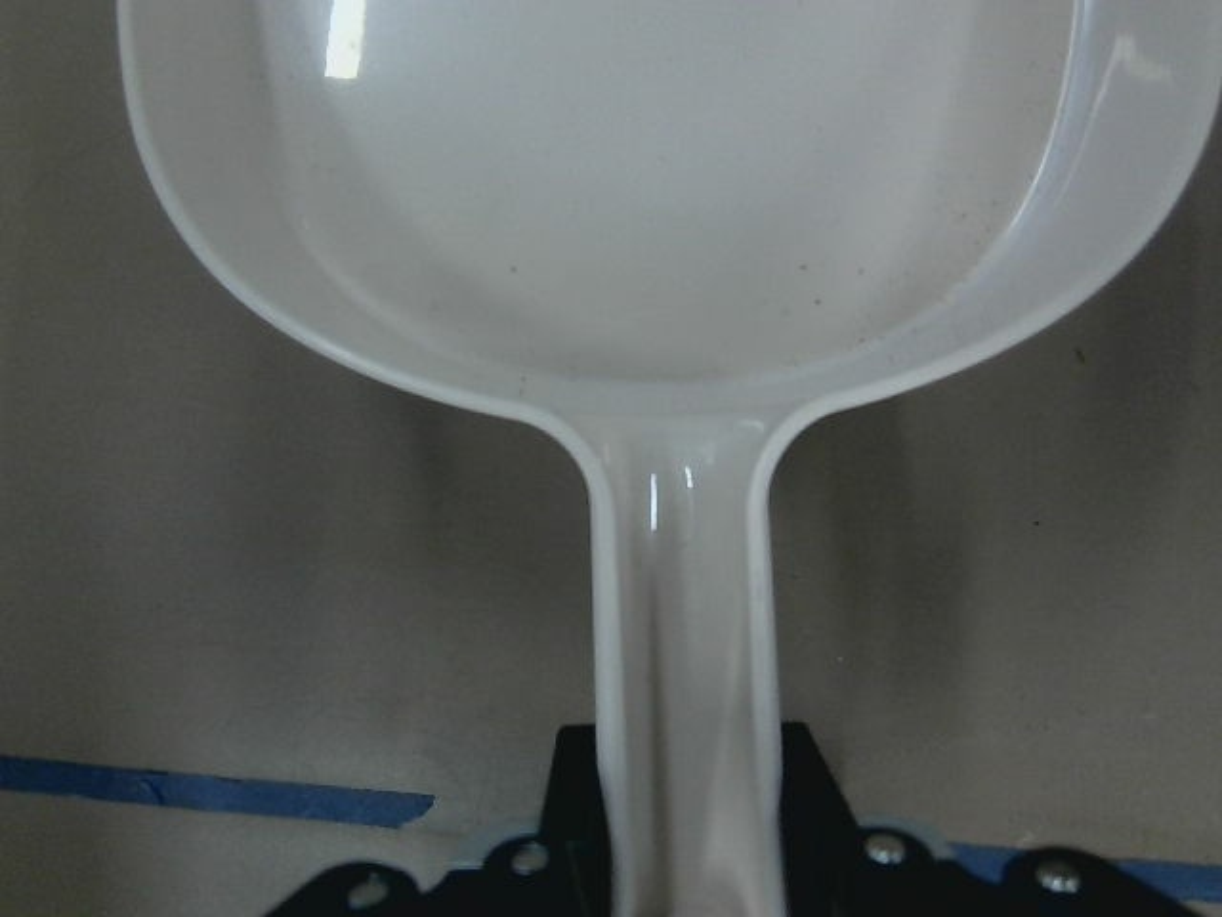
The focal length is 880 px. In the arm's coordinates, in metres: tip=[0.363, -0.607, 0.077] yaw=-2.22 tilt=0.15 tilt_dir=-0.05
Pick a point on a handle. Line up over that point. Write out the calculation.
Handle: pixel (684, 644)
Where the gripper would land: (682, 784)
Offset right in the picture ≈ 0.001 m
Offset up in the picture ≈ 0.027 m
Picture right, in the arm's axes = (cos(yaw), sin(yaw)) = (cos(-2.22), sin(-2.22)) = (-0.605, -0.797)
Picture up, in the arm's axes = (-sin(yaw), cos(yaw)) = (0.797, -0.605)
Move = offset right · picture right + offset up · picture up = 0.001 · (-0.605, -0.797) + 0.027 · (0.797, -0.605) = (0.021, -0.017) m
Goal = tip + move = (0.363, -0.607) + (0.021, -0.017) = (0.384, -0.624) m
Distance to move = √(0.021² + (-0.017)²) = 0.027 m
Lined up before the move (within 0.02 m)? 0.027 ≥ 0.02, so no
